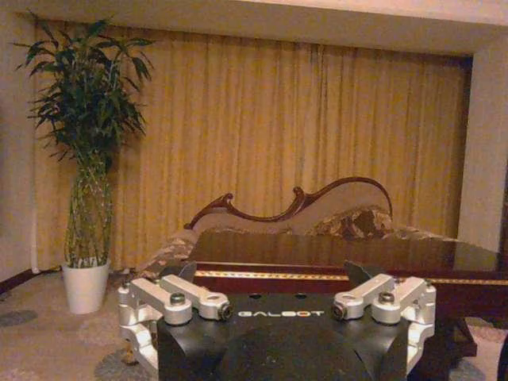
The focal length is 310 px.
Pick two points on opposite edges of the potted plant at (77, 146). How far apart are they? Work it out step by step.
Real size ≈ 223.8 cm
Edge pixels: (67, 298), (85, 28)
Size in pixels = √((85 - 67)² + (298 - 28)²) = 271 px
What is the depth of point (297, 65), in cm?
300.2
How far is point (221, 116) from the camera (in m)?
2.970
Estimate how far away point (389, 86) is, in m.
3.103
